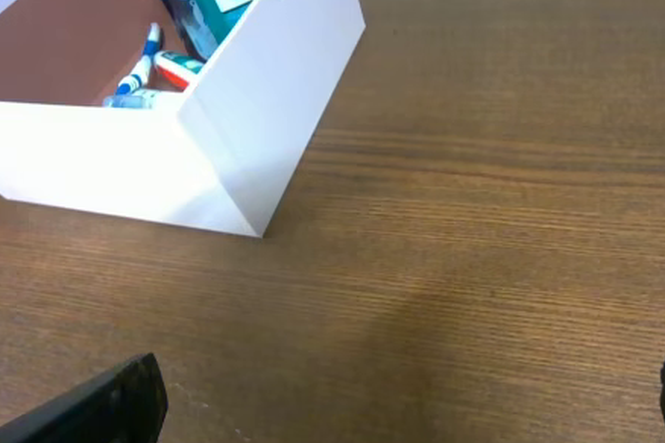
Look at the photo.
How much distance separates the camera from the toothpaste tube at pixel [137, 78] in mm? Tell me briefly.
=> The toothpaste tube at pixel [137, 78] sits 330 mm from the camera.
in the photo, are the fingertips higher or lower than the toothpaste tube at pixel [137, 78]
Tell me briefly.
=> In the photo, the fingertips appear lower than the toothpaste tube at pixel [137, 78].
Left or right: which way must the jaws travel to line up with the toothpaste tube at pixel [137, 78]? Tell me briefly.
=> To center on the toothpaste tube at pixel [137, 78], the arm must translate left.
